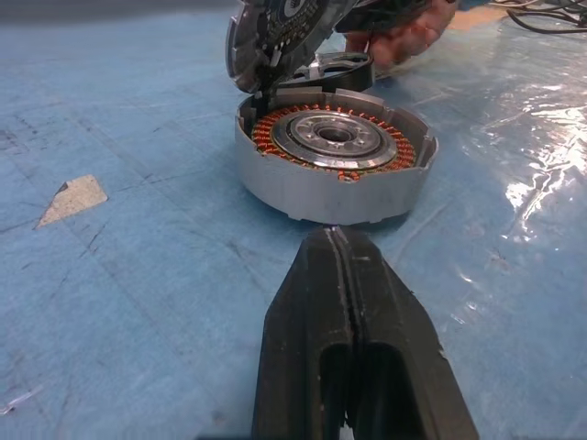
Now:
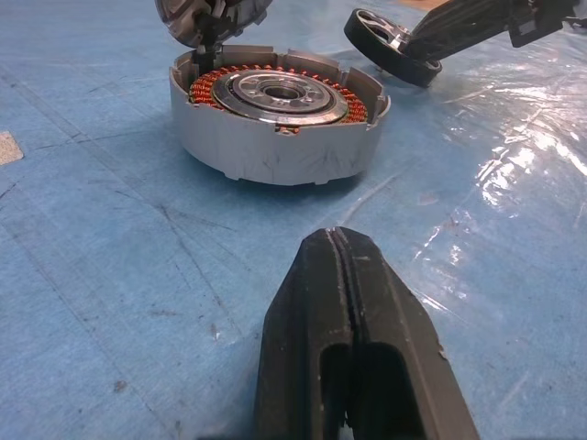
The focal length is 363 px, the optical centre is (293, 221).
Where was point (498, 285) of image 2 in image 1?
[548, 320]
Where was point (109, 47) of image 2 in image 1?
[165, 85]
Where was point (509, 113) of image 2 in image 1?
[548, 138]
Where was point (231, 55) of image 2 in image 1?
[284, 97]
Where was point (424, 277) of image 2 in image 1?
[476, 312]
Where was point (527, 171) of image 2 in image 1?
[571, 201]
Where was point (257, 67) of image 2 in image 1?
[307, 107]
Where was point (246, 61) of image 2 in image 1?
[297, 102]
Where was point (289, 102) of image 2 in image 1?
[343, 145]
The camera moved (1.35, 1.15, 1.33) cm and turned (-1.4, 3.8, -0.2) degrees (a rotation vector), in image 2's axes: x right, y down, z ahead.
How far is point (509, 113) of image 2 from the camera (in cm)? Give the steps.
Same point in image 1: (548, 138)
Lens distortion: small
Without the rotation = (548, 138) rotated by (1.4, -3.8, 0.2) degrees = (515, 133)
Disparity in y = 133 − 113 = 20 px
Pixels from centre = 133 − 221 = -88 px
Depth = (focal length × move down − pixels from centre × move ahead) / disparity = (363 × 1.15 − (-88) × 1.33) / 20 = (417.45 − (-117.04)) / 20 = 534.49 / 20 = 26.7 cm
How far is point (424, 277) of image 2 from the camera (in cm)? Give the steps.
Same point in image 1: (476, 312)
Lens distortion: small
Without the rotation = (476, 312) rotated by (1.4, -3.8, 0.2) degrees = (446, 301)
Disparity in y = 301 − 277 = 24 px
Pixels from centre = 301 − 221 = 80 px
Depth = (focal length × move down − pixels from centre × move ahead) / disparity = (363 × 1.15 − 80 × 1.33) / 24 = (417.45 − 106.4) / 24 = 311.05 / 24 = 13.0 cm
